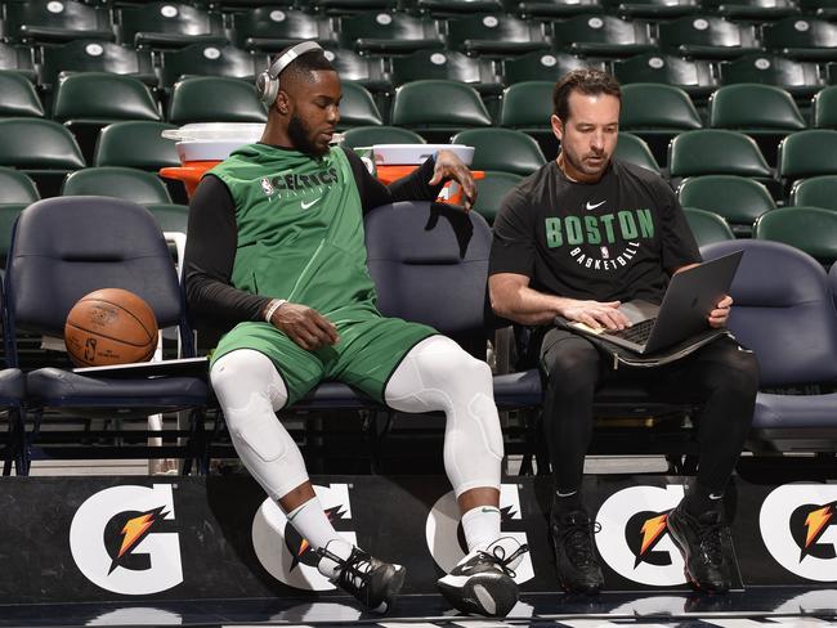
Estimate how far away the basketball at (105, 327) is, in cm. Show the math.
Endpoints: (63, 327), (158, 327)
Actual size ≈ 26.6 cm
Apparent size = 158 - 63 = 95 px
Focal length ≈ 2440 px
Depth = focal length · actual size / apparent size = 2440 · 26.6 / 95 = 683.2 cm
